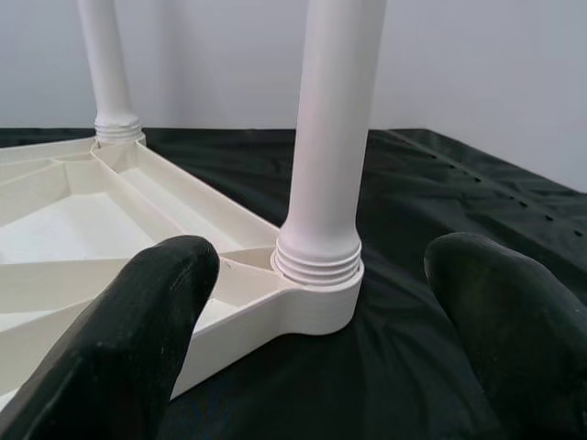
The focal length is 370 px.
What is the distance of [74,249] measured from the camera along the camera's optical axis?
0.947ft

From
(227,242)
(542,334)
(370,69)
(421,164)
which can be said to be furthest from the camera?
(421,164)

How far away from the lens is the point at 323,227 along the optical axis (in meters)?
0.195

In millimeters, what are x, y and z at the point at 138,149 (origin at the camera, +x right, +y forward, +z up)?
(-179, 430, 75)

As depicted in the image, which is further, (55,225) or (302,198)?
(55,225)

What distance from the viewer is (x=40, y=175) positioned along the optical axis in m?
0.349

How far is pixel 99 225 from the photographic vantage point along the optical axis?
0.322 m

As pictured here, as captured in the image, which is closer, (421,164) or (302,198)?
(302,198)

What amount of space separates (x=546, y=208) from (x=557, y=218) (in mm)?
27

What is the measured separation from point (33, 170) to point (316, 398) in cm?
34.6

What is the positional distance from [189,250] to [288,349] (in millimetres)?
142

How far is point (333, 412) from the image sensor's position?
6.88 inches

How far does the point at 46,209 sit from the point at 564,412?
0.392m

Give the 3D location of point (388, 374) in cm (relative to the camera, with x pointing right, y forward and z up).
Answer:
(5.2, 19.8, -8.7)

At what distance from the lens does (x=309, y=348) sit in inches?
8.20

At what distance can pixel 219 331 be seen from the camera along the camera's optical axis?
6.91 inches

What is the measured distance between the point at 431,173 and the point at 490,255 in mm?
472

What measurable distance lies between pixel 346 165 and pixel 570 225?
0.349 m

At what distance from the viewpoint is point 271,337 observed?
208mm

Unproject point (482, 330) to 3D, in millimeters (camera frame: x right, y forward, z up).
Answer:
(41, 78, -25)

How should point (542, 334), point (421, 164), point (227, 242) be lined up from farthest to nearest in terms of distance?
point (421, 164) → point (227, 242) → point (542, 334)

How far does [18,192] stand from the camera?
1.091 ft

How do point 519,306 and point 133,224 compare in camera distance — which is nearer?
point 519,306
